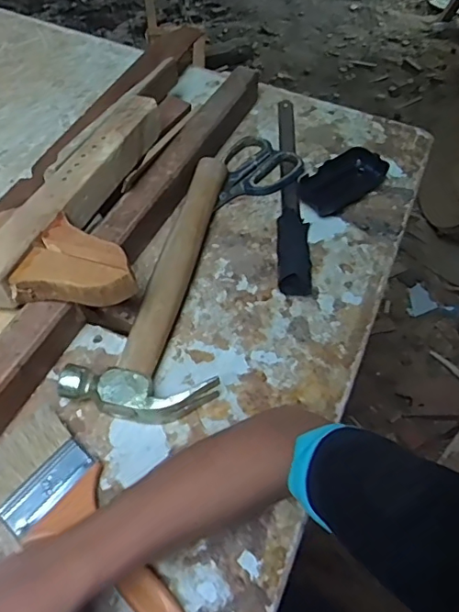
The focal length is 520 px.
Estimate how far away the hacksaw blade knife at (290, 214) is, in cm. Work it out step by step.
Opposite edges: (286, 100), (295, 297)
Real span across the line of sight ≈ 22.9 cm
Apparent span = √((295 − 286)² + (297 − 100)²) = 197 px
Depth = focal length × real span / apparent span = 520 × 22.9 / 197 = 60.4 cm
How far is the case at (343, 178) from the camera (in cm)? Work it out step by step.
Opposite edges: (305, 204), (379, 155)
Real span across the line of sight ≈ 10.2 cm
Apparent span = √((379 − 305)² + (204 − 155)²) = 89 px
Depth = focal length × real span / apparent span = 520 × 10.2 / 89 = 59.6 cm
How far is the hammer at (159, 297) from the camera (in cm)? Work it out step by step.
Opposite edges: (225, 163), (69, 399)
Real span across the line of sight ≈ 27.1 cm
Apparent span = √((225 − 69)² + (399 − 163)²) = 283 px
Depth = focal length × real span / apparent span = 520 × 27.1 / 283 = 49.8 cm
